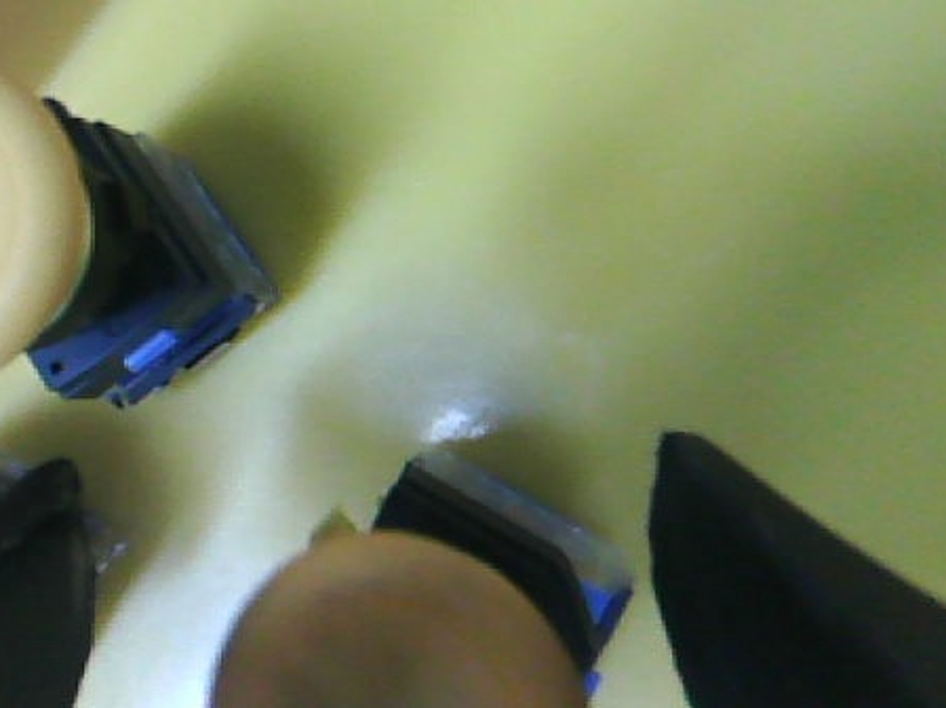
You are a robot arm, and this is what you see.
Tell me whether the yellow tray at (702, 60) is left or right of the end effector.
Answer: right
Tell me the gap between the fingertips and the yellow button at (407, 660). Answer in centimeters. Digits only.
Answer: 2.3
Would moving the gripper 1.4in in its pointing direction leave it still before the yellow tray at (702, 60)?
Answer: yep
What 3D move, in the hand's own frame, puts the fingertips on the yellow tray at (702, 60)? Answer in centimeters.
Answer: right: 5.4; up: 3.9; forward: 7.5
